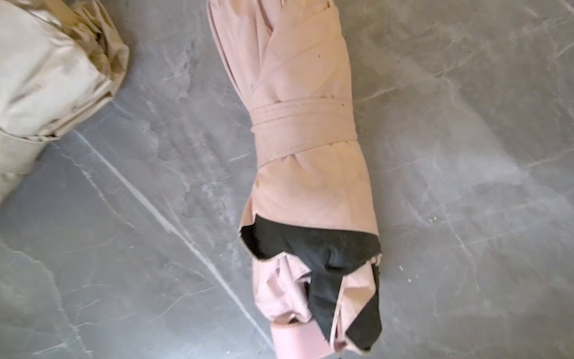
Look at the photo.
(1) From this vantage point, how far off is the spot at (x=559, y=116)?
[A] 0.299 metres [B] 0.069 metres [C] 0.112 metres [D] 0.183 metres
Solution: D
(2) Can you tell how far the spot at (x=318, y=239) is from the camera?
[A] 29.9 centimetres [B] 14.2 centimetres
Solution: B
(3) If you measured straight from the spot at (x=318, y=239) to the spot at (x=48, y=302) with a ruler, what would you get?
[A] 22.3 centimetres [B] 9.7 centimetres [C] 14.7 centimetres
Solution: A
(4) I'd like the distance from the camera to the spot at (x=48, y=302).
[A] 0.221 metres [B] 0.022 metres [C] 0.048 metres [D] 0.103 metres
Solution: A
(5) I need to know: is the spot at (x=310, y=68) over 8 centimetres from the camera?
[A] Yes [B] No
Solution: A
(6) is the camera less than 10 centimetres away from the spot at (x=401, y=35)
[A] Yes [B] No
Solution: B
